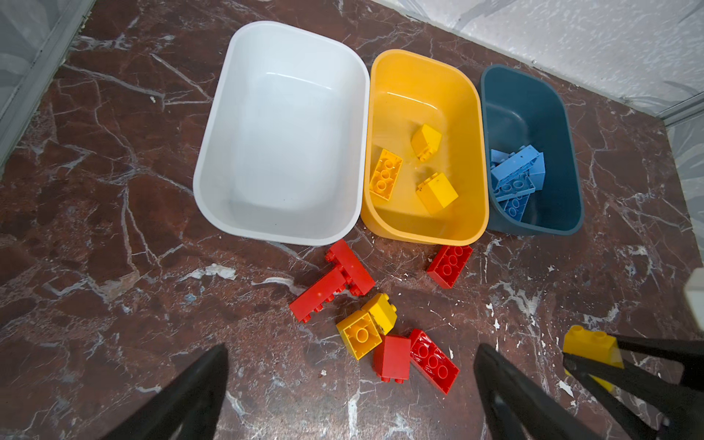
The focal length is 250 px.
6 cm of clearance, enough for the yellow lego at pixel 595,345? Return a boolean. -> True
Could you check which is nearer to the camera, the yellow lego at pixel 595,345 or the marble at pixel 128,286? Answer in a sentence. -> Comparing how far the yellow lego at pixel 595,345 and the marble at pixel 128,286 are from the camera, the nearer is the yellow lego.
